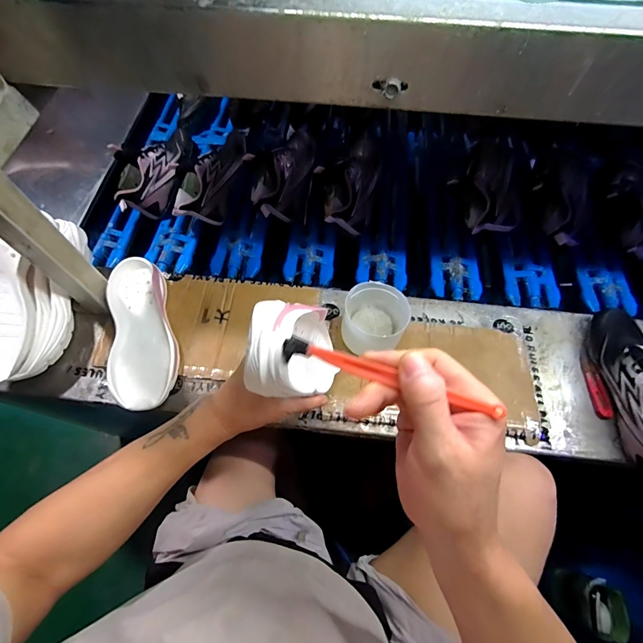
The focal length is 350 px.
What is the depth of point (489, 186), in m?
0.683
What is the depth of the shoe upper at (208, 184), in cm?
73.9
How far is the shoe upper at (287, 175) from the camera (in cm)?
74.0
